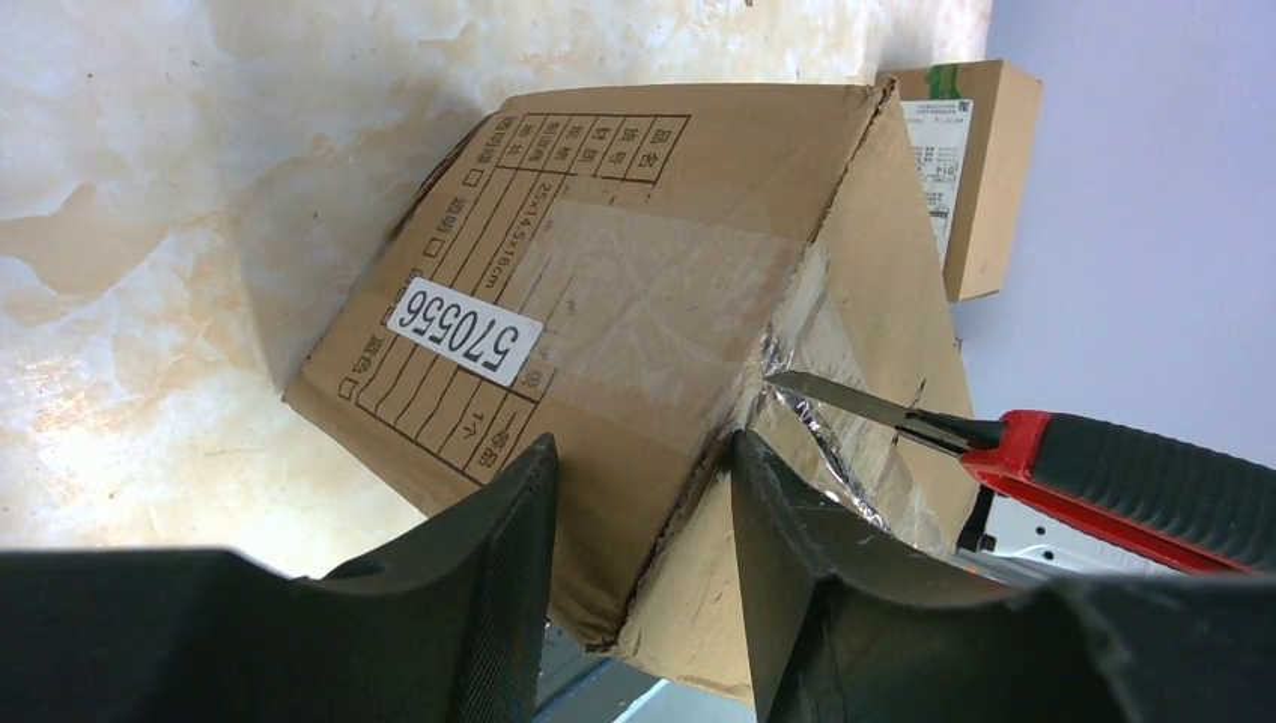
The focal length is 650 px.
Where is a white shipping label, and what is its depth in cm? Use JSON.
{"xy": [480, 335], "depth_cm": 18.3}
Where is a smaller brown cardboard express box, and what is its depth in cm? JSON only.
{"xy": [995, 91], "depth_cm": 46.8}
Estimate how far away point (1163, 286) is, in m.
0.68
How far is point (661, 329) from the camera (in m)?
0.15
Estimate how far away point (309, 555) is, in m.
0.27
